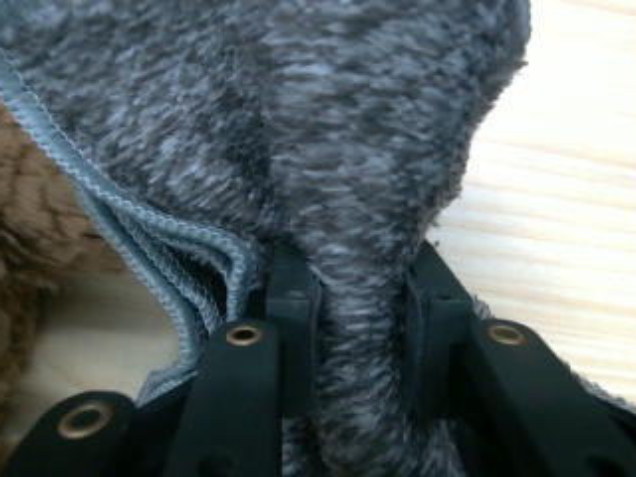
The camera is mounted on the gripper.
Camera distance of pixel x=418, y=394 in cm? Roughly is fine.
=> About 8 centimeters.
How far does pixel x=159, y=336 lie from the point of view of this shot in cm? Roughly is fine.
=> Estimated at 14 centimeters.
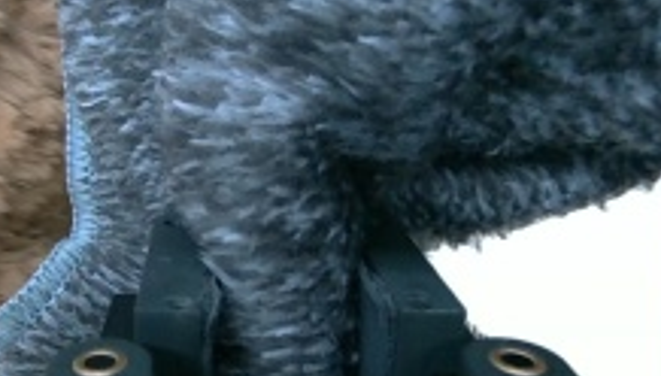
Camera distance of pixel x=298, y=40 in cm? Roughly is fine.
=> About 8 centimeters.
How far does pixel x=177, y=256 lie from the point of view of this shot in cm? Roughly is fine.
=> Estimated at 8 centimeters.
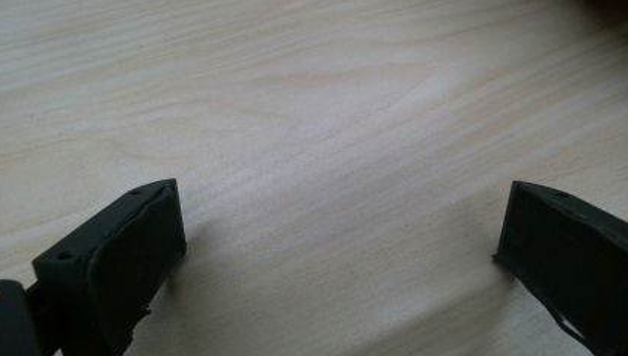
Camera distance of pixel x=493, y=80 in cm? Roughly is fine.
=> About 12 centimeters.
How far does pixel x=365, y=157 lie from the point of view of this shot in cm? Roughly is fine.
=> Estimated at 11 centimeters.
